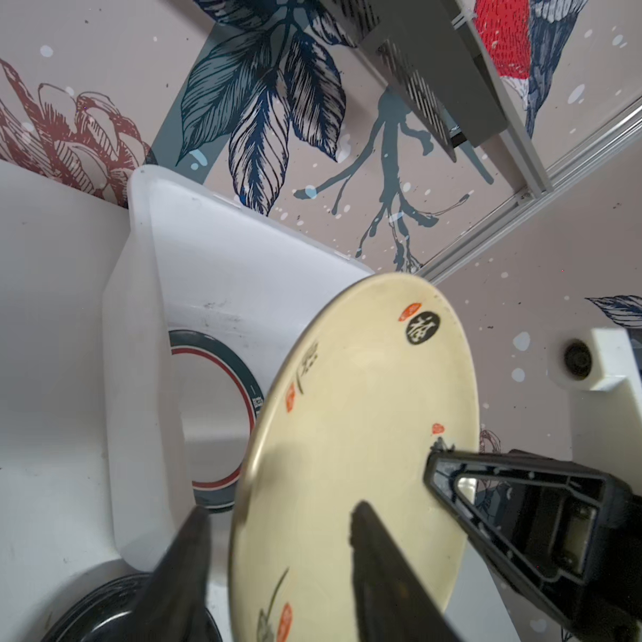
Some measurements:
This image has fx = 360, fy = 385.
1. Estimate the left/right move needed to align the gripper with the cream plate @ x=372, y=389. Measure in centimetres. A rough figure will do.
4 cm right
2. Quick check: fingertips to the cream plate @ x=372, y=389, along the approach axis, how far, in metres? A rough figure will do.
0.07 m
